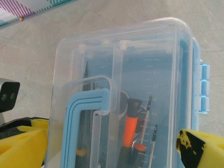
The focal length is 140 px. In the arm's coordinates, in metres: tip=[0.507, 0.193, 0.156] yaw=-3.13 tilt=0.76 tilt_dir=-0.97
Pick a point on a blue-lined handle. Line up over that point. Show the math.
Blue-lined handle: at (71, 120)
Where the gripper would land: (135, 126)
Gap right in the image ≈ -0.058 m
Gap up in the image ≈ 0.006 m
Image right, in the arm's axes = (cos(yaw), sin(yaw)) = (cos(-3.13), sin(-3.13)) = (-1.000, -0.012)
Image up, in the arm's axes = (-sin(yaw), cos(yaw)) = (0.012, -1.000)
Move = gap right × image right + gap up × image up = -0.058 × (-1.000, -0.012) + 0.006 × (0.012, -1.000) = (0.058, -0.005) m
New position = tip + move = (0.507, 0.193) + (0.058, -0.005) = (0.565, 0.188) m
Length of the move = √(0.058² + (-0.005)²) = 0.058 m
Already lined up (within 0.02 m)? 0.058 ≥ 0.02, so no
